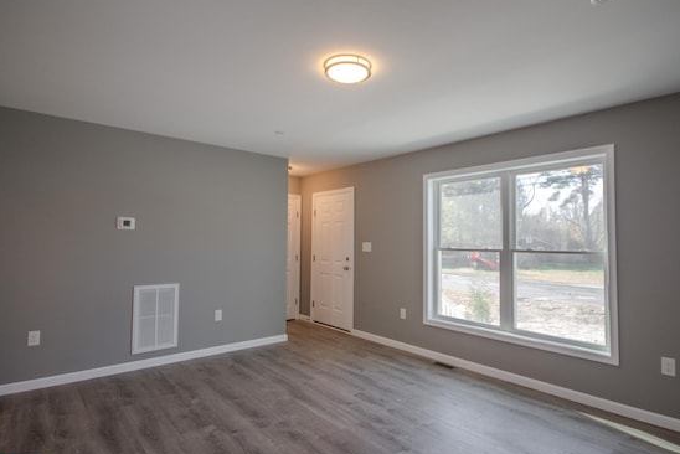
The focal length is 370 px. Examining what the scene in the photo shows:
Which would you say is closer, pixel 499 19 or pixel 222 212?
pixel 499 19

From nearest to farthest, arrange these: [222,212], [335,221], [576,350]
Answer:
1. [576,350]
2. [222,212]
3. [335,221]

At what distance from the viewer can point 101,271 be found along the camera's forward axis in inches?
151

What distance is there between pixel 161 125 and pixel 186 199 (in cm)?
89

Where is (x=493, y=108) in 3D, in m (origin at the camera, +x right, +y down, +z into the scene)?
(1.33, -1.03, 3.16)

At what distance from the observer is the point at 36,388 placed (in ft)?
11.4

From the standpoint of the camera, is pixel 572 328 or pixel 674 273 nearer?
pixel 674 273

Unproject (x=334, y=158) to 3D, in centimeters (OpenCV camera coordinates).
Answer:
(-7, -97, 519)

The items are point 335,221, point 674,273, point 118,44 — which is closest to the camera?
point 118,44

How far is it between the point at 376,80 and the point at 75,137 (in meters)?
3.05

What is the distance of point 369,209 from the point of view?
5308 mm

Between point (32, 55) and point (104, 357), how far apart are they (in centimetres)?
282

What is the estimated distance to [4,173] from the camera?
3.39 metres

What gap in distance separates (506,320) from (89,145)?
4.57 m

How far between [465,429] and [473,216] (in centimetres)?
223

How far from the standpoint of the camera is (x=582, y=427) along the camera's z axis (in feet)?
8.95

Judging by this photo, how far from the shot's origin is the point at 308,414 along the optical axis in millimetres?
2965

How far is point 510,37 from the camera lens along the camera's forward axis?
2066 mm

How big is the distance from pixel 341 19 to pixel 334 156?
3.18 meters

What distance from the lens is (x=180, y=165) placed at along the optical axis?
4377mm

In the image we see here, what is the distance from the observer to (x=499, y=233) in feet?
12.7

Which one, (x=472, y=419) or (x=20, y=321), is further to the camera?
(x=20, y=321)

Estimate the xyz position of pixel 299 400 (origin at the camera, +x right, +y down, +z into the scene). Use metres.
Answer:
(-0.34, 1.48, 3.24)
